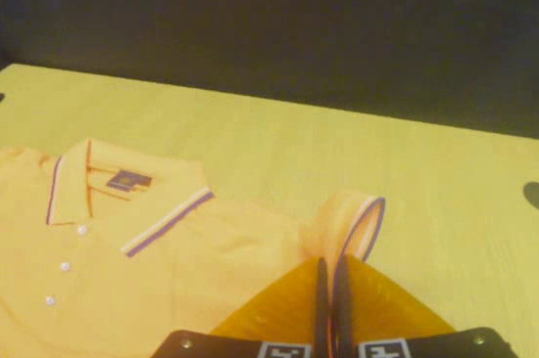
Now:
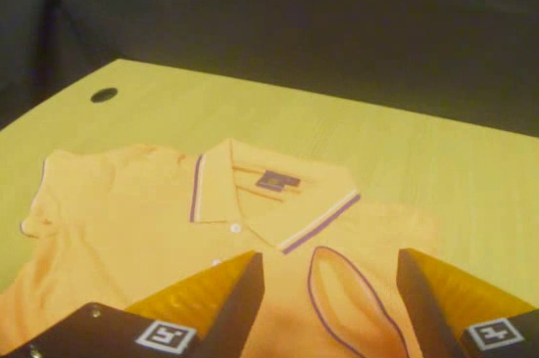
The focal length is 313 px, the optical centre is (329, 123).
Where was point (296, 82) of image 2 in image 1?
[167, 77]
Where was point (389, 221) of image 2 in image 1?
[239, 220]
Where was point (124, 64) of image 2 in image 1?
[17, 68]
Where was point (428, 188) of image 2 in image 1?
[290, 182]
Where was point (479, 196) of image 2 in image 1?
[352, 188]
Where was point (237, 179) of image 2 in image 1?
[90, 179]
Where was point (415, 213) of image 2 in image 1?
[271, 211]
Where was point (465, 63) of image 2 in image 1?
[337, 46]
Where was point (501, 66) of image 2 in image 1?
[379, 47]
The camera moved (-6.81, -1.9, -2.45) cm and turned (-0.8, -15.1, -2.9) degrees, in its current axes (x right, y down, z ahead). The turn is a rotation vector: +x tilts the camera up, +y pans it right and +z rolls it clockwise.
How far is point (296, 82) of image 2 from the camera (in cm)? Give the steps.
Same point in image 1: (167, 77)
Lens distortion: too large to triangulate
Depth ~ 48.8 cm
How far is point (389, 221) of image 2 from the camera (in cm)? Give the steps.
Same point in image 1: (239, 220)
Lens distortion: too large to triangulate
Depth ~ 27.8 cm
